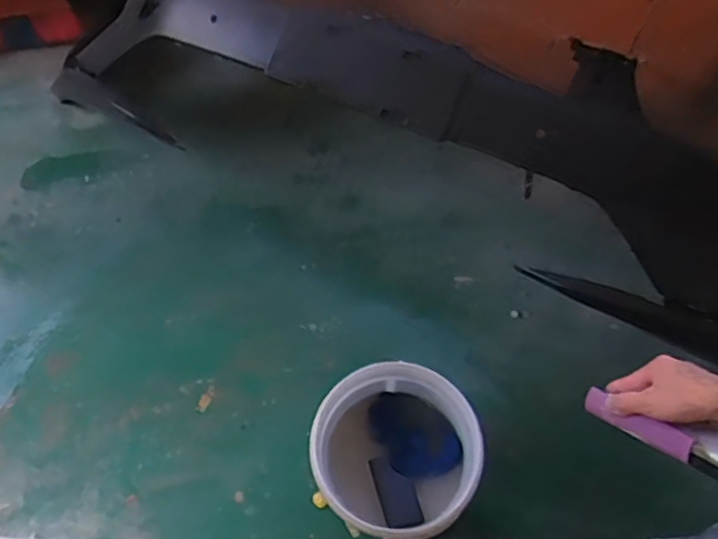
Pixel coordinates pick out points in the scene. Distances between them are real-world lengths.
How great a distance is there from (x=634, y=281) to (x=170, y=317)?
1120 millimetres

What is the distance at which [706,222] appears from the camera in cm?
142.7

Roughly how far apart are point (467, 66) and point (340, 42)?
0.813 feet

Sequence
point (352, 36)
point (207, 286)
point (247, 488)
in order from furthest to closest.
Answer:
point (207, 286) → point (247, 488) → point (352, 36)

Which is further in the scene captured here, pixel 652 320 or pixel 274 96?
pixel 274 96

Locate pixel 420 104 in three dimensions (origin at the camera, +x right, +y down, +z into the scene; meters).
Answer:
(0.110, -0.302, 1.167)

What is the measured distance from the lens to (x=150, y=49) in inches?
64.13

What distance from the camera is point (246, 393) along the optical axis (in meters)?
1.461

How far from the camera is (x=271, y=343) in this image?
5.088ft

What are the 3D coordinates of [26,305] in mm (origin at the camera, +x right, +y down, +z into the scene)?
(-834, 89, 1552)

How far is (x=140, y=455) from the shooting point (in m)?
1.389

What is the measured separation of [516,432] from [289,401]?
1.677ft

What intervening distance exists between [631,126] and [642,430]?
709 mm

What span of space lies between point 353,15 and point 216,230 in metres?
0.679

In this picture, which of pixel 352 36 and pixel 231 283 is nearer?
pixel 352 36

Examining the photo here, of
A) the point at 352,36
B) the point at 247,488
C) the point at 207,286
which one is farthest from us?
the point at 207,286

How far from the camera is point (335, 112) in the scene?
1.603 meters

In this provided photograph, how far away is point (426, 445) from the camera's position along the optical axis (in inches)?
49.10

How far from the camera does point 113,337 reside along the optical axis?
4.828ft

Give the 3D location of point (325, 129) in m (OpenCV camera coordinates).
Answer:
(-0.090, -0.368, 1.674)

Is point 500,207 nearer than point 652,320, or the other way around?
point 652,320

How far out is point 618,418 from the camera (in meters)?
0.704

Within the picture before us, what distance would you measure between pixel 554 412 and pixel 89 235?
119.4cm
